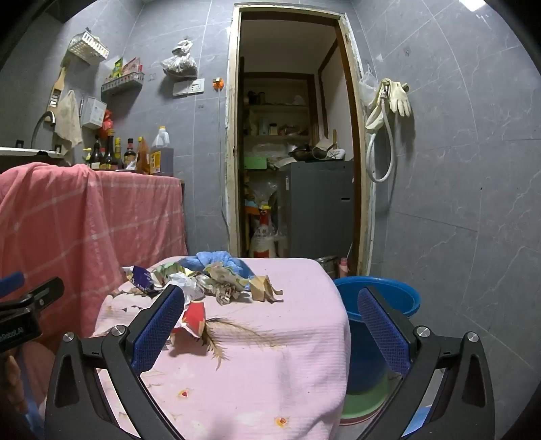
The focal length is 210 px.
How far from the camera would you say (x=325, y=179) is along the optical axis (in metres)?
1.364

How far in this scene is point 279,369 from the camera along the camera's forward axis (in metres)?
0.202

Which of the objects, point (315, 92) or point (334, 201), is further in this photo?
point (315, 92)

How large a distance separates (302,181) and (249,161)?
0.898m

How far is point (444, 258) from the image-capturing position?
0.585 metres

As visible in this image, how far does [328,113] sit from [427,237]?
1.670m

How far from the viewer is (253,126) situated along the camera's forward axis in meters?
2.123

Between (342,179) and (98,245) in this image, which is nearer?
(98,245)

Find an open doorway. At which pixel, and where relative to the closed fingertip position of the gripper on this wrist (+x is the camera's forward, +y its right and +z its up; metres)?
(290, 169), offset (1.199, 0.147, 0.403)

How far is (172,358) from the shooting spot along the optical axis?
0.204 meters

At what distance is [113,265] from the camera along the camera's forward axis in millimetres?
359

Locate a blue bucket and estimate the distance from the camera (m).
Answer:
(395, 297), 0.496 m

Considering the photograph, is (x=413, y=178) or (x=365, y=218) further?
(x=365, y=218)

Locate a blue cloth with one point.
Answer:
(219, 259)

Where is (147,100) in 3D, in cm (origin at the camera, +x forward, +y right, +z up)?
(83.9, -65.5, 67.7)

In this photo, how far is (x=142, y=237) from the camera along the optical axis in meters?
0.529

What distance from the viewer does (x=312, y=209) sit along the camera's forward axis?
1.384 metres

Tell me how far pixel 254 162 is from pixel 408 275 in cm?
172.6

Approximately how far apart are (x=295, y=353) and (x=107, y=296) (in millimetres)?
360

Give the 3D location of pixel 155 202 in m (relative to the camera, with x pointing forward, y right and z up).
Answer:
(0.613, -0.375, 0.076)
